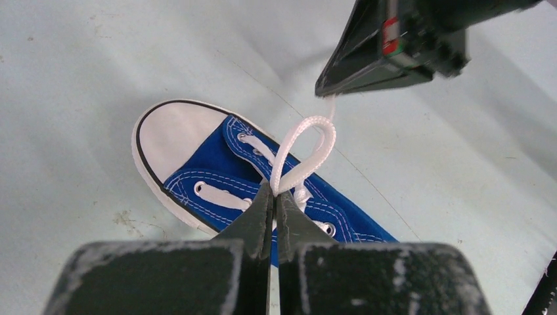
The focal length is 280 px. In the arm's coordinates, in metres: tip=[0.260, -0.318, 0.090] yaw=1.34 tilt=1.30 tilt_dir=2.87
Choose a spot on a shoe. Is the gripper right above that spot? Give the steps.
Shoe: at (205, 159)
Spot straight below the gripper: (275, 191)
Error right in the picture ≈ -0.042 m
Error up in the picture ≈ 0.032 m
Picture right, in the arm's axes = (cos(yaw), sin(yaw)) = (cos(1.34), sin(1.34)) = (0.229, 0.973)
Picture up, in the arm's axes = (-sin(yaw), cos(yaw)) = (-0.973, 0.229)
Move = error right × picture right + error up × picture up = -0.042 × (0.229, 0.973) + 0.032 × (-0.973, 0.229) = (-0.041, -0.034) m
Target = tip + move = (0.260, -0.318) + (-0.041, -0.034) = (0.219, -0.352) m
Length of the move = √((-0.041)² + (-0.034)²) = 0.053 m
Lined up (within 0.02 m)? 0.053 ≥ 0.02, so no
